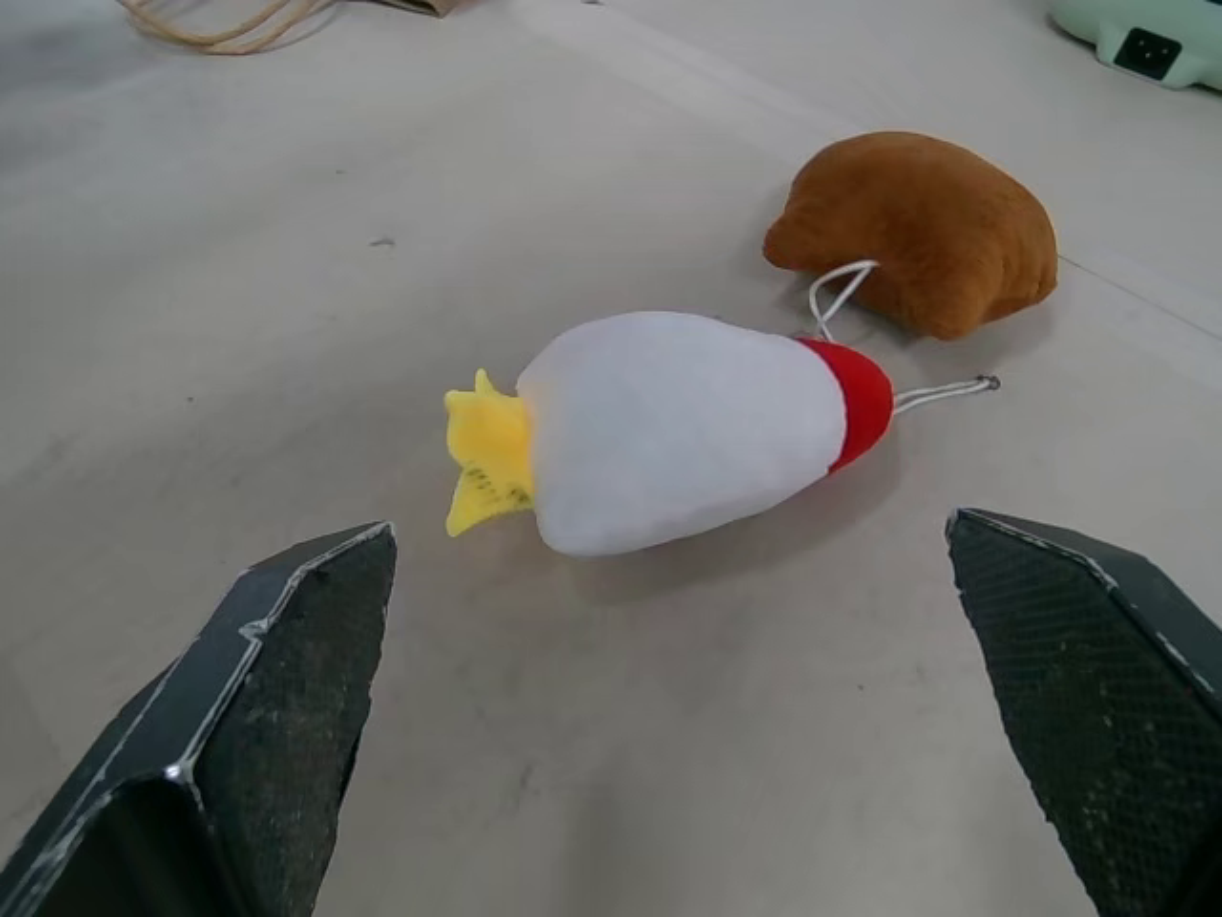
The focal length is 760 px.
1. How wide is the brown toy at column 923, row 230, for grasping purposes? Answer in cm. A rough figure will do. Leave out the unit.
6
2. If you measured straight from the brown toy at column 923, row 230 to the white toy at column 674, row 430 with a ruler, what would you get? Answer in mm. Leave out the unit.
121
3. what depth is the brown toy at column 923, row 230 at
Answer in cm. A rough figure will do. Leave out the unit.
23
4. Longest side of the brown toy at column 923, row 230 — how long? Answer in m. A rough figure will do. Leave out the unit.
0.09
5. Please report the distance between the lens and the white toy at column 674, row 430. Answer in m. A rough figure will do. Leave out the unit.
0.16
